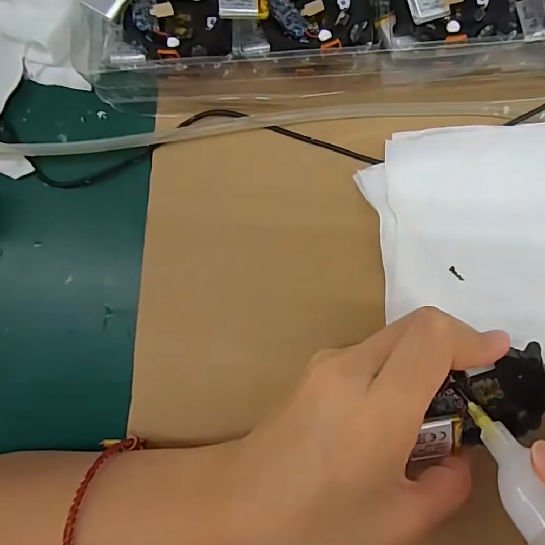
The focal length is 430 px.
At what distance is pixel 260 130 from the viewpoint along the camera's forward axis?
0.771 feet

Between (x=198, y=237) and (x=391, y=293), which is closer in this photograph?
(x=391, y=293)

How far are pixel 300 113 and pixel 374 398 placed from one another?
0.516 ft

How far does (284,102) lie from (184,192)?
7.4 cm

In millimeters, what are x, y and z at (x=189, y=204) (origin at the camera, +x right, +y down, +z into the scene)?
(-43, -39, 242)

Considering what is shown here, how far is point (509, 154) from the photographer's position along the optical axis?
19.5 centimetres

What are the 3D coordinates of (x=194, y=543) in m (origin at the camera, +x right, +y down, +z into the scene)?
(-0.026, 0.098, 0.171)

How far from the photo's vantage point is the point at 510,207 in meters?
0.198

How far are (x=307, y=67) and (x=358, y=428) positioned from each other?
0.570ft

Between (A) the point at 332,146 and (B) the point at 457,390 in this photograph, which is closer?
(B) the point at 457,390

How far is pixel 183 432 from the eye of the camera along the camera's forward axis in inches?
9.33

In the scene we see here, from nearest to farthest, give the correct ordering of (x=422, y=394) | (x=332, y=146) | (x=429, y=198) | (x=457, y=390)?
1. (x=422, y=394)
2. (x=457, y=390)
3. (x=429, y=198)
4. (x=332, y=146)

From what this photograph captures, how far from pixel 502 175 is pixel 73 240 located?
23.3cm

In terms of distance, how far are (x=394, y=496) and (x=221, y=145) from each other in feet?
0.613

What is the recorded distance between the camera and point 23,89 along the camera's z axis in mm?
271

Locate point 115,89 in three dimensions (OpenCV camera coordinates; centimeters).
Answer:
(-8.3, -10.1, 24.3)

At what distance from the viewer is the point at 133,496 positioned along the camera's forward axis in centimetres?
19.2

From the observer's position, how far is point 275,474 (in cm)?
16.6

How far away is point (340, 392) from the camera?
154 mm

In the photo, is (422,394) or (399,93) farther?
(399,93)

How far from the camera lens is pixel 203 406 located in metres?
0.238

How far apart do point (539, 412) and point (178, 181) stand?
0.210m

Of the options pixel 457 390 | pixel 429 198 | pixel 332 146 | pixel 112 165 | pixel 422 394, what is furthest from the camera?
pixel 112 165
